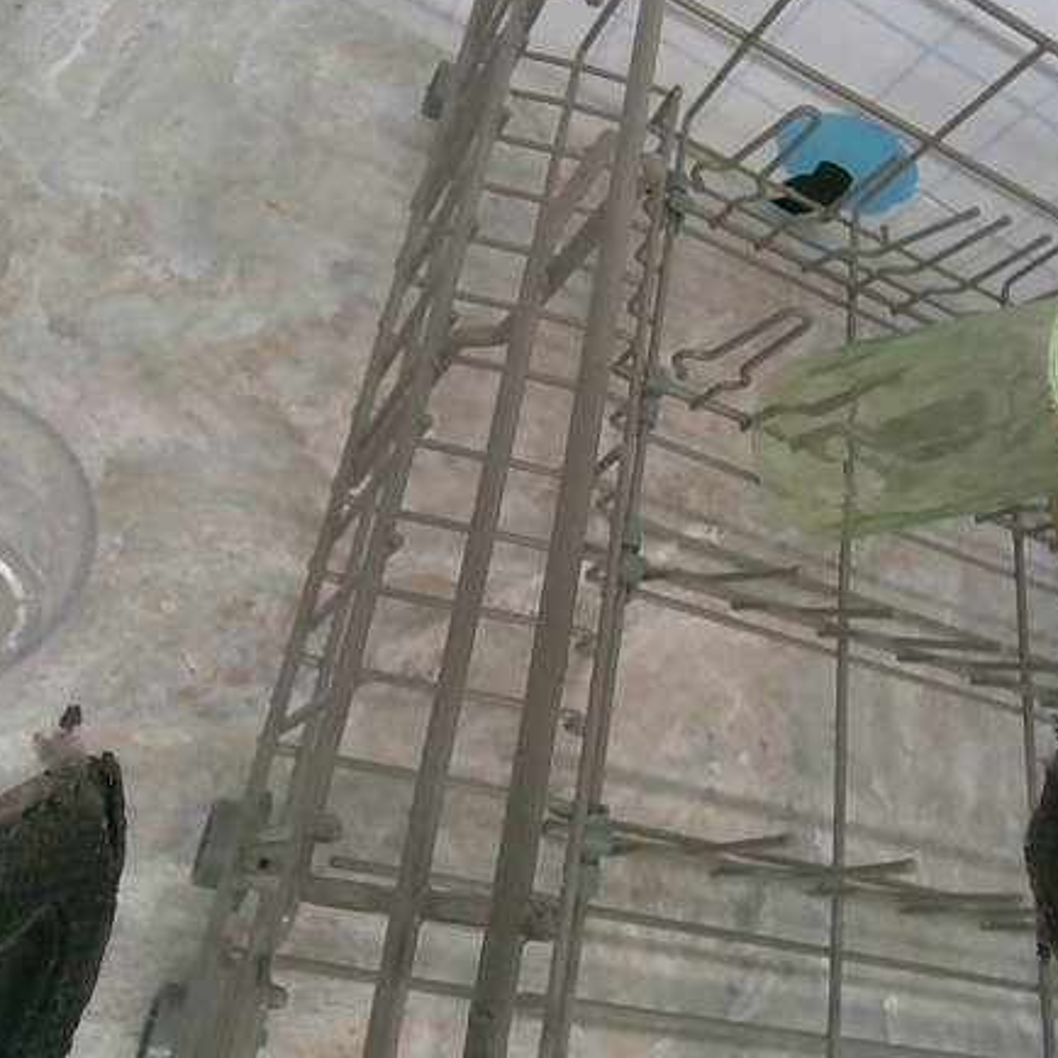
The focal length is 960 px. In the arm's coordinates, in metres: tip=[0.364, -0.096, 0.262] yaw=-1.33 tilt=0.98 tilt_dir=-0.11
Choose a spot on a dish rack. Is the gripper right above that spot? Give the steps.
Dish rack: at (630, 771)
Going straight down, the gripper lands at: (234, 871)
Gap right in the picture: about 0.153 m
Gap up in the picture: about 0.040 m
Picture right, in the arm's axes = (cos(yaw), sin(yaw)) = (cos(-1.33), sin(-1.33)) = (0.238, -0.971)
Picture up, in the arm's axes = (-sin(yaw), cos(yaw)) = (0.971, 0.238)
Move = gap right * picture right + gap up * picture up = 0.153 * (0.238, -0.971) + 0.040 * (0.971, 0.238) = (0.075, -0.139) m
New position = tip + move = (0.364, -0.096) + (0.075, -0.139) = (0.439, -0.235) m
Length of the move = sqrt(0.075^2 + (-0.139)^2) = 0.158 m
Lined up (within 0.02 m)? 0.158 >= 0.02, so no
